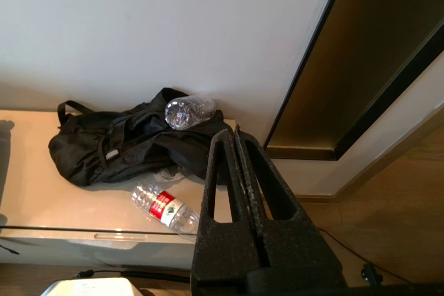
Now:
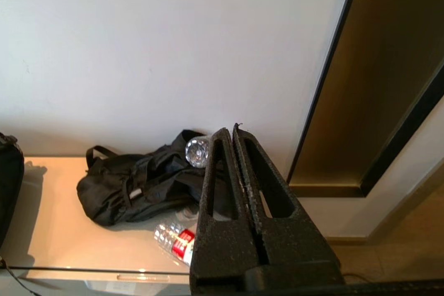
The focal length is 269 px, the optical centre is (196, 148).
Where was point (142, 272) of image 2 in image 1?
[119, 231]
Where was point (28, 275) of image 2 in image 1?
[1, 233]
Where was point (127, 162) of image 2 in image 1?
[103, 120]
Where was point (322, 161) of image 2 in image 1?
[301, 125]
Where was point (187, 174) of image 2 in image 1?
[166, 136]
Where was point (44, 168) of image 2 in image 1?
[11, 123]
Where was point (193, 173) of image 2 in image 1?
[172, 135]
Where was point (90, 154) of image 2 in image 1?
[62, 109]
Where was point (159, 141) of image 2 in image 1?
[137, 98]
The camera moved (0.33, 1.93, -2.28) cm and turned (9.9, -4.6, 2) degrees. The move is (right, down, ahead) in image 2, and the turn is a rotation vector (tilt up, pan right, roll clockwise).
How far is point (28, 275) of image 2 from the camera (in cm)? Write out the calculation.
Match in image 1: (1, 233)
Lens distortion: small
With the camera's turn undone = (1, 233) rotated by (-9.9, 4.6, -2) degrees = (23, 288)
Shift in y = 288 - 275 = 13 px
Pixels from centre = 288 - 148 = 140 px
Depth = (focal length · move down - pixels from centre · move ahead) / shift = (269 · 1.93 - 140 · (-2.28)) / 13 = (519.17 - (-319.2)) / 13 = 838.37 / 13 = 64.5 cm
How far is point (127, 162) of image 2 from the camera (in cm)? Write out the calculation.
Match in image 1: (103, 120)
Lens distortion: small
With the camera's turn undone = (103, 120) rotated by (-9.9, 4.6, -2) degrees = (127, 170)
Shift in y = 170 - 162 = 8 px, too small to triangulate
Estimated depth ≈ 76.2 cm
